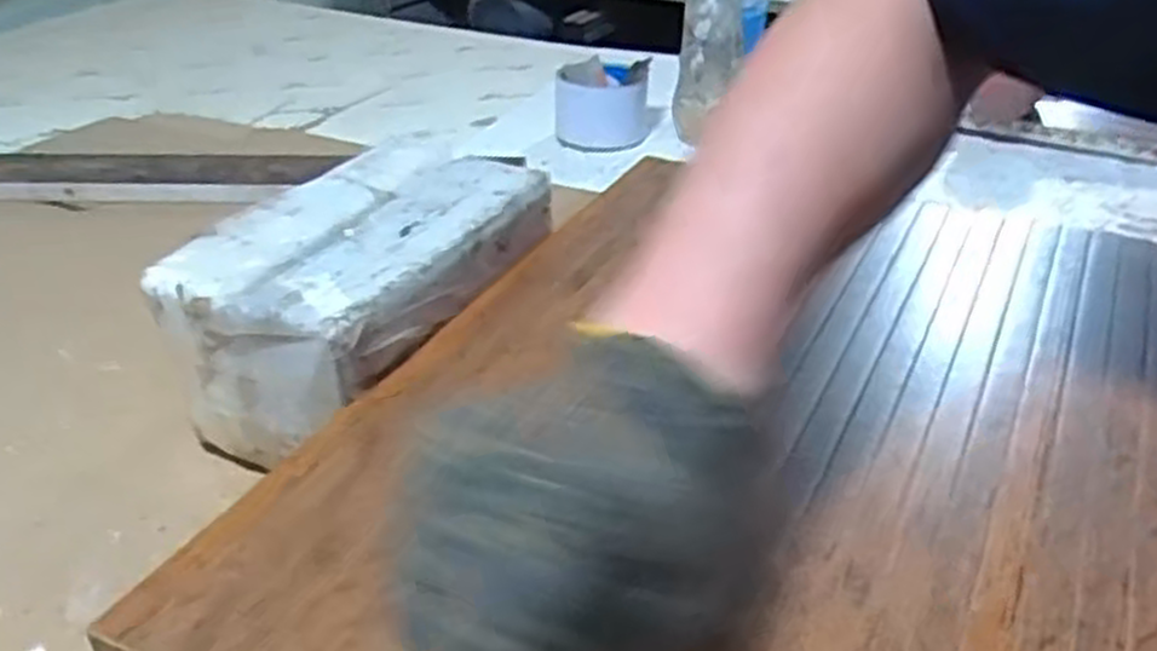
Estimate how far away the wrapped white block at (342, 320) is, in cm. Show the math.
Edge pixels: (208, 446), (539, 171)
Actual span ≈ 23.7 cm
Span in pixels = √((539 - 208)² + (446 - 171)²) = 430 px
Focal length ≈ 970 px
Distance from the camera = focal length × actual span / span in pixels = 970 × 23.7 / 430 = 53.5 cm
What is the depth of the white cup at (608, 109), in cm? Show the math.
Edge pixels: (555, 103), (646, 103)
Actual span ≈ 8.2 cm
Span in pixels = 646 - 555 = 91 px
Distance from the camera = focal length × actual span / span in pixels = 970 × 8.2 / 91 = 87.4 cm
